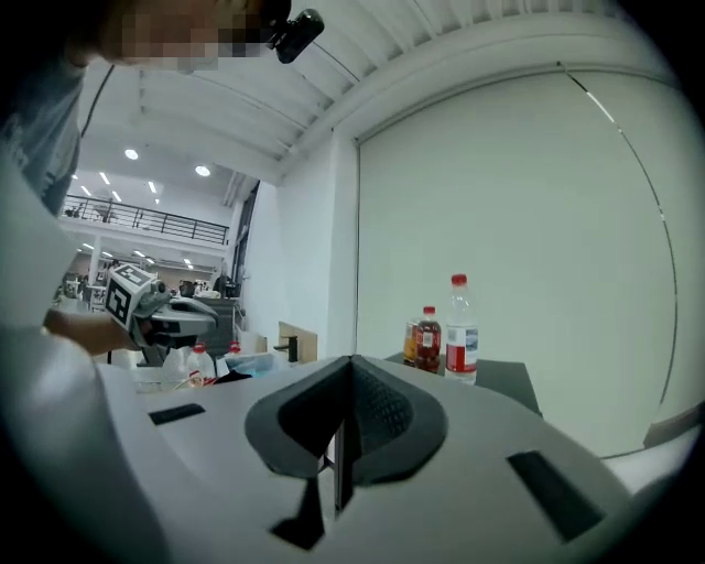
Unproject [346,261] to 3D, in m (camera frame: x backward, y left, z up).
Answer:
(-1.023, 0.050, 0.106)

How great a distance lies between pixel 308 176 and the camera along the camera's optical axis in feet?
4.29

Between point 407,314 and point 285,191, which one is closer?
point 407,314

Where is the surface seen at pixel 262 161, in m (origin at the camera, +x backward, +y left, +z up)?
(-1.589, 1.093, 1.399)

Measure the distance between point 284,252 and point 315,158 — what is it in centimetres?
91.2

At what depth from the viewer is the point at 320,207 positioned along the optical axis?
1.10 meters

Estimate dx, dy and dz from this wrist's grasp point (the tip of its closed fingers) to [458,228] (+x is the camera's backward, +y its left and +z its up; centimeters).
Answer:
(-56.9, -48.6, 28.4)

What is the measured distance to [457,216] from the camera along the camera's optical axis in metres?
0.68

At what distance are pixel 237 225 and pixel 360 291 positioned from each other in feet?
21.46

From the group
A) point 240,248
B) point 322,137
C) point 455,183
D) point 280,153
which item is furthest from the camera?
point 240,248

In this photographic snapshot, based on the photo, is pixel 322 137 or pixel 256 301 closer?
pixel 322 137

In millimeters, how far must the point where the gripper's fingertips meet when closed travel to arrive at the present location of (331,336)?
852

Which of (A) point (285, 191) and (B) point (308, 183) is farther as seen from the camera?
(A) point (285, 191)

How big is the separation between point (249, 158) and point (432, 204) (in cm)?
200.9

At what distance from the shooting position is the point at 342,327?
0.95 meters

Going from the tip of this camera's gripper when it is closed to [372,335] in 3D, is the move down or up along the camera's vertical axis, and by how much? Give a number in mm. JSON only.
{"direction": "down", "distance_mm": 274}

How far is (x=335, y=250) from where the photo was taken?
979mm

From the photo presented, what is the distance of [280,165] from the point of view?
1670 millimetres

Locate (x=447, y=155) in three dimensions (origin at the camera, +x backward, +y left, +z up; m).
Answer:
(-0.713, -0.507, 0.669)

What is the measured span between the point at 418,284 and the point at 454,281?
0.51 meters

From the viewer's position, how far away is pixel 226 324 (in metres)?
1.52

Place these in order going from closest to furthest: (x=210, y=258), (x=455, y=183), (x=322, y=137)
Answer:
1. (x=455, y=183)
2. (x=322, y=137)
3. (x=210, y=258)

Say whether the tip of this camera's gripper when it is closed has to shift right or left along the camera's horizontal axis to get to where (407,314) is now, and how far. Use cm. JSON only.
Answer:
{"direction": "right", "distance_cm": 27.2}

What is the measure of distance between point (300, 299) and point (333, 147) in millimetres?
1195

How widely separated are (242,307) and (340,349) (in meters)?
2.08

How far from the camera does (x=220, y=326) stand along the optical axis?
1478 mm

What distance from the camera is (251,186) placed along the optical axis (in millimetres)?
4843
